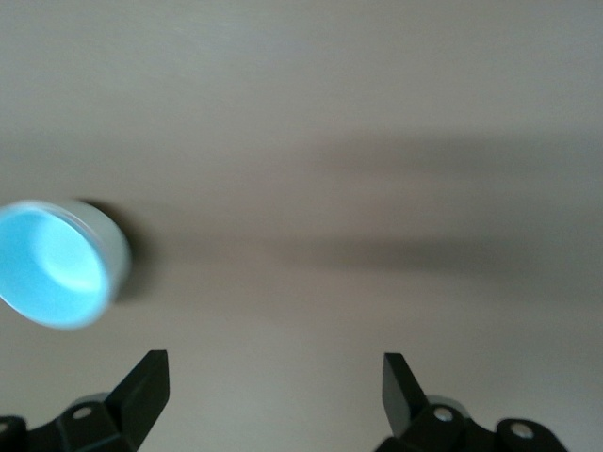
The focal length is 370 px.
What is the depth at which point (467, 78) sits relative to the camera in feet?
0.94

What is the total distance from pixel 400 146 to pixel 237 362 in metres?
0.29

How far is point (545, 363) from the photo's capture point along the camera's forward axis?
367mm

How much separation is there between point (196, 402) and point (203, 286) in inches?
6.39

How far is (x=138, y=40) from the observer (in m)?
0.30

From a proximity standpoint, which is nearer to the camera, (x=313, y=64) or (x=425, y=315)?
(x=313, y=64)

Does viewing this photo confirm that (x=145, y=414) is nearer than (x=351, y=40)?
Yes

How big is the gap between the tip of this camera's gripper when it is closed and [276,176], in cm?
19.9

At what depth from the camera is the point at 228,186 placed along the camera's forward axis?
0.34 metres

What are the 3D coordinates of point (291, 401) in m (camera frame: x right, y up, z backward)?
(-0.014, -0.202, -0.422)

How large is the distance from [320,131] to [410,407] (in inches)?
9.65

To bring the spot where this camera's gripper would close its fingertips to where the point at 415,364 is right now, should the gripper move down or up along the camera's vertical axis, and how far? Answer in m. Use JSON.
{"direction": "down", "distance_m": 0.086}

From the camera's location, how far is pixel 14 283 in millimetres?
345

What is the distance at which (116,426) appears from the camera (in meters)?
0.11

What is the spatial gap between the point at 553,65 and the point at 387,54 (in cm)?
12.6

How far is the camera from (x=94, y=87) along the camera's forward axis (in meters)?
0.32

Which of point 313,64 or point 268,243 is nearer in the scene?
point 313,64

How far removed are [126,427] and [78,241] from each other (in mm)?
295

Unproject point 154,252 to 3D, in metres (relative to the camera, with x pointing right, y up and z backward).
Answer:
(-0.154, -0.026, -0.374)

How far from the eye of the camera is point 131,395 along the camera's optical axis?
0.383 feet

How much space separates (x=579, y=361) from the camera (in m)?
0.36

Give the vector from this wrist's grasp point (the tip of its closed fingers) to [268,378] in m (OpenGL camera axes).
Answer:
(-0.029, -0.112, -0.249)

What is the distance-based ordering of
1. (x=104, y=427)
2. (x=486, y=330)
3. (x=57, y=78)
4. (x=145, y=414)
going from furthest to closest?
(x=486, y=330) > (x=57, y=78) > (x=145, y=414) > (x=104, y=427)

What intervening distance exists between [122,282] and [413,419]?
36.0 centimetres

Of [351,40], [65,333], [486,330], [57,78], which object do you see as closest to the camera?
[351,40]

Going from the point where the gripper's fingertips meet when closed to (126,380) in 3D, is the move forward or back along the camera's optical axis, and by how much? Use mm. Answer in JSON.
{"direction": "back", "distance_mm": 41}

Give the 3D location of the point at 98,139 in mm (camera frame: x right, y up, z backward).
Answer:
(-193, 82, -339)
